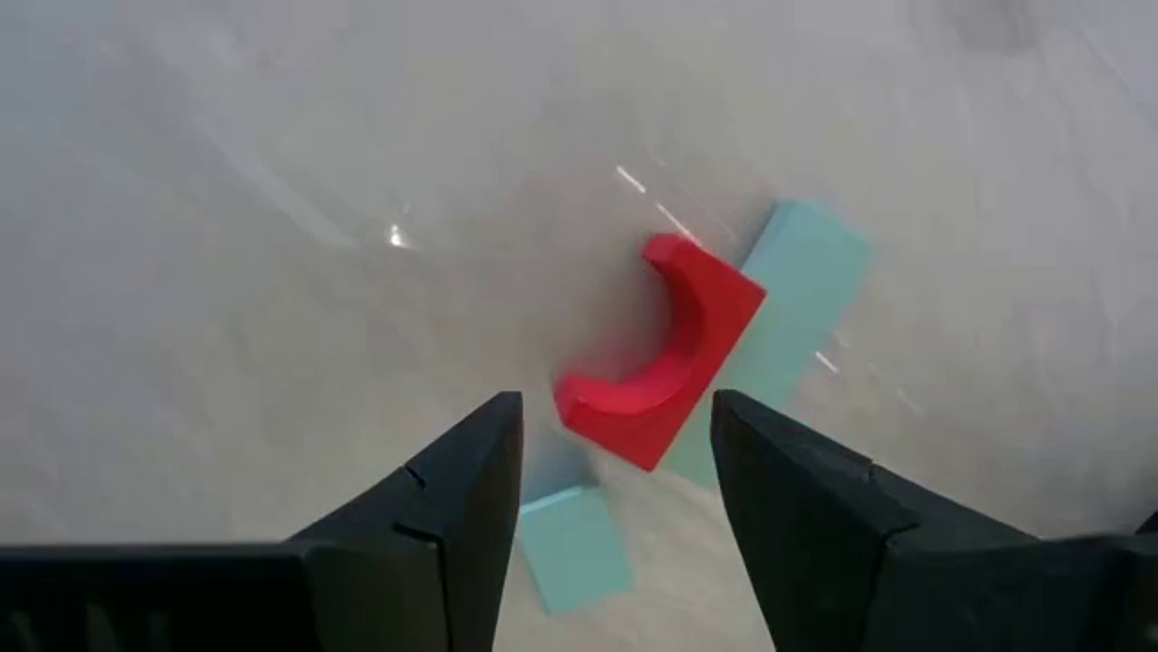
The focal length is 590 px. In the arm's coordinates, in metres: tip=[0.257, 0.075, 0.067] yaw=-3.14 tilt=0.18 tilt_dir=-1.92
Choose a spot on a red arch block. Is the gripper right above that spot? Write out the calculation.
Red arch block: pixel (666, 359)
Where the gripper would land: (593, 332)
Error right in the image ~ 0.023 m
Error up in the image ~ -0.007 m
Image right, in the arm's axes = (cos(yaw), sin(yaw)) = (cos(-3.14), sin(-3.14)) = (-1.000, -0.002)
Image up, in the arm's axes = (-sin(yaw), cos(yaw)) = (0.002, -1.000)
Move = error right * image right + error up * image up = 0.023 * (-1.000, -0.002) + (-0.007) * (0.002, -1.000) = (-0.023, 0.007) m
Target = tip + move = (0.257, 0.075) + (-0.023, 0.007) = (0.234, 0.082) m
Distance to move = sqrt((-0.023)**2 + 0.007**2) = 0.024 m
Lined up (within 0.02 m)? 0.024 >= 0.02, so no
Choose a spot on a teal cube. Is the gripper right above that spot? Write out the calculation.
Teal cube: pixel (570, 547)
Where the gripper would land: (593, 332)
Error right in the image ~ -0.007 m
Error up in the image ~ -0.066 m
Image right, in the arm's axes = (cos(yaw), sin(yaw)) = (cos(-3.14), sin(-3.14)) = (-1.000, -0.002)
Image up, in the arm's axes = (-sin(yaw), cos(yaw)) = (0.002, -1.000)
Move = error right * image right + error up * image up = -0.007 * (-1.000, -0.002) + (-0.066) * (0.002, -1.000) = (0.007, 0.066) m
Target = tip + move = (0.257, 0.075) + (0.007, 0.066) = (0.264, 0.141) m
Distance to move = sqrt(0.007**2 + 0.066**2) = 0.066 m
Lined up (within 0.02 m)? 0.066 >= 0.02, so no
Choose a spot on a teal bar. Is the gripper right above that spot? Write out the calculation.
Teal bar: pixel (798, 268)
Where the gripper would land: (593, 332)
Error right in the image ~ 0.065 m
Error up in the image ~ 0.021 m
Image right, in the arm's axes = (cos(yaw), sin(yaw)) = (cos(-3.14), sin(-3.14)) = (-1.000, -0.002)
Image up, in the arm's axes = (-sin(yaw), cos(yaw)) = (0.002, -1.000)
Move = error right * image right + error up * image up = 0.065 * (-1.000, -0.002) + 0.021 * (0.002, -1.000) = (-0.065, -0.021) m
Target = tip + move = (0.257, 0.075) + (-0.065, -0.021) = (0.192, 0.054) m
Distance to move = sqrt((-0.065)**2 + (-0.021)**2) = 0.068 m
Lined up (within 0.02 m)? 0.068 >= 0.02, so no
